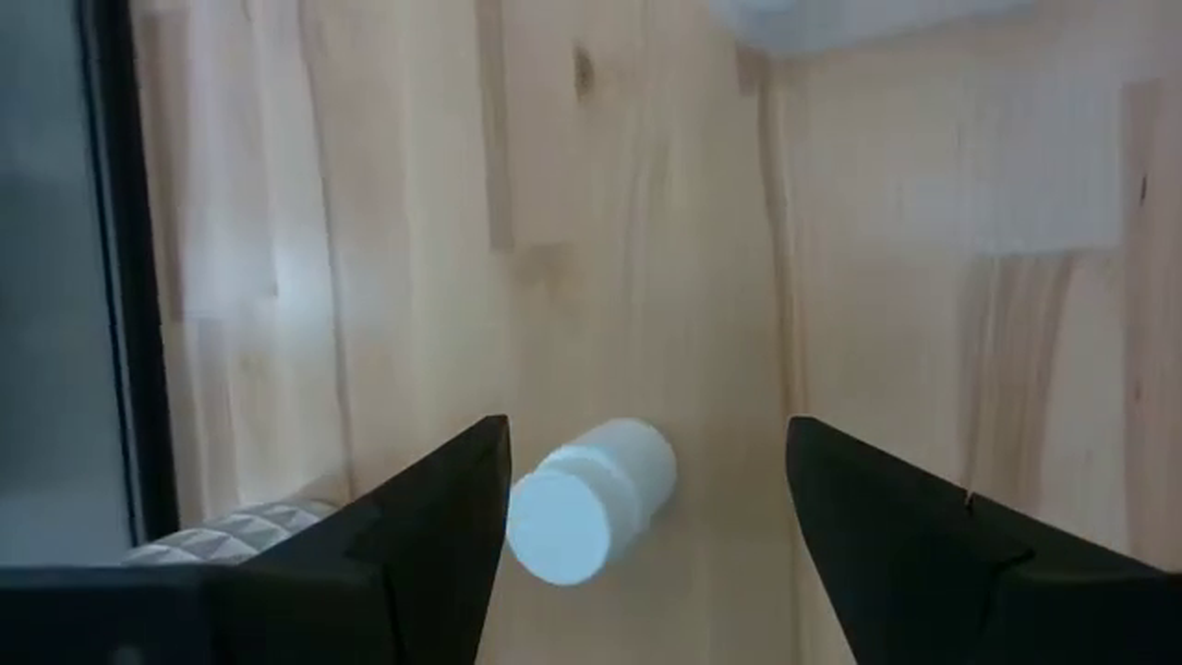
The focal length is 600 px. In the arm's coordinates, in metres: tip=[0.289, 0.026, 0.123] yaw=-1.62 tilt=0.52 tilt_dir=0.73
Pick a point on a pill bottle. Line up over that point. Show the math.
Pill bottle: at (590, 503)
Going straight down, the gripper lands at: (752, 392)
Gap right in the image ≈ -0.040 m
Gap up in the image ≈ -0.030 m
Image right, in the arm's axes = (cos(yaw), sin(yaw)) = (cos(-1.62), sin(-1.62)) = (-0.049, -0.999)
Image up, in the arm's axes = (-sin(yaw), cos(yaw)) = (0.999, -0.049)
Move = gap right · image right + gap up · image up = -0.040 · (-0.049, -0.999) + (-0.030) · (0.999, -0.049) = (-0.028, 0.041) m
New position = tip + move = (0.289, 0.026) + (-0.028, 0.041) = (0.261, 0.067) m
Distance to move = √((-0.028)² + 0.041²) = 0.050 m
Already lined up (within 0.02 m)? 0.050 ≥ 0.02, so no
